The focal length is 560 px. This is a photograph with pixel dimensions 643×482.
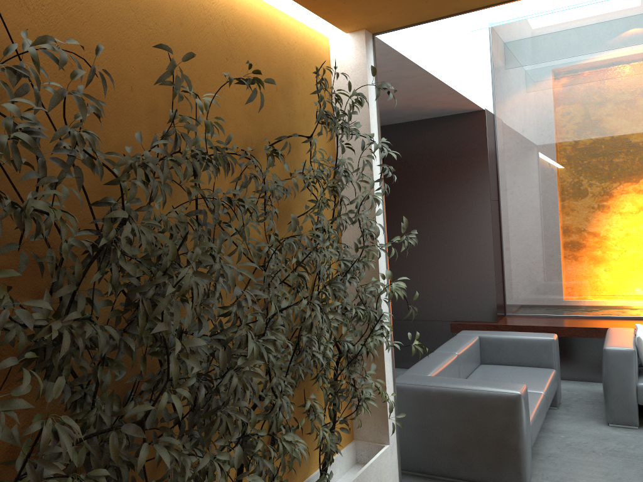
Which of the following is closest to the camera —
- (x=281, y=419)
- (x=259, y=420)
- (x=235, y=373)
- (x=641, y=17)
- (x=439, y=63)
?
(x=235, y=373)

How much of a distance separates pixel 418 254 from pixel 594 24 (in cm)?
317

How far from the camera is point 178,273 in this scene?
188cm

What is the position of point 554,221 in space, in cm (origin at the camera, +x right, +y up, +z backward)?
(266, 22, -637)

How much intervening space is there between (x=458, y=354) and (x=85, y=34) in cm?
383

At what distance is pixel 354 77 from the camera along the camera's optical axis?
349cm

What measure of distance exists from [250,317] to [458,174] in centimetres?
488

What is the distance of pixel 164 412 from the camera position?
1820 millimetres

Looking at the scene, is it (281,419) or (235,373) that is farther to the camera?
(281,419)

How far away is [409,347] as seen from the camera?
681 centimetres

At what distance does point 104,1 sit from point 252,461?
6.13 feet

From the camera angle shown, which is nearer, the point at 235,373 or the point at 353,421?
the point at 235,373

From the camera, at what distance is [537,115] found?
6.40 metres

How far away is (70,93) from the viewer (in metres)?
1.54

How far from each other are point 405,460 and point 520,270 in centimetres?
340

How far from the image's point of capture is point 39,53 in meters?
1.80

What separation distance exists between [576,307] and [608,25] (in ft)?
10.2

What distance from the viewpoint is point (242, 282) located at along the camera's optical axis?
2.66 metres

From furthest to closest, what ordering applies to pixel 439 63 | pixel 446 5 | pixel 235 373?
pixel 439 63 > pixel 446 5 > pixel 235 373

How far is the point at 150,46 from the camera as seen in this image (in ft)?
7.27

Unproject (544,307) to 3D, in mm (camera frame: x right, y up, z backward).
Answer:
(2593, -777, -6468)

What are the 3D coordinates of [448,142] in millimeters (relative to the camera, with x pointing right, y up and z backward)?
(1463, 1144, -6441)

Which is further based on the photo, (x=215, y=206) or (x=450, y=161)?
(x=450, y=161)
